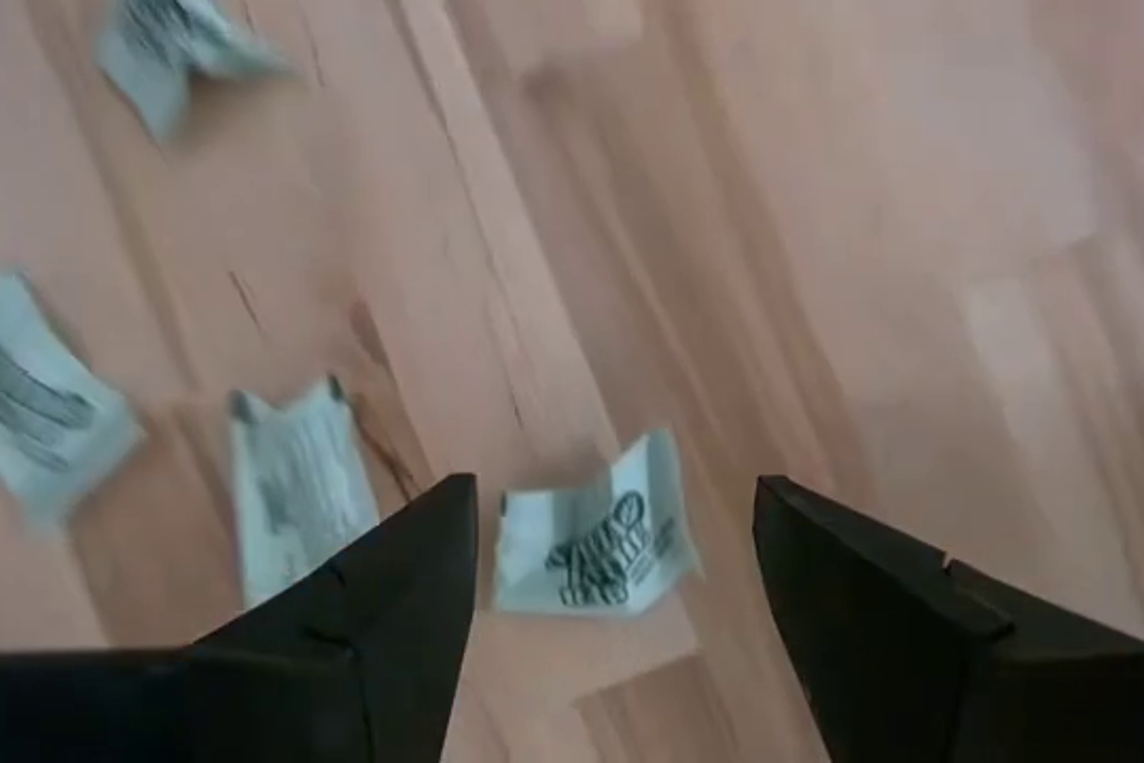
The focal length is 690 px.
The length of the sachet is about 0.051 m.
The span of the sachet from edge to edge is 0.034 m.
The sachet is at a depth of 0.169 m.
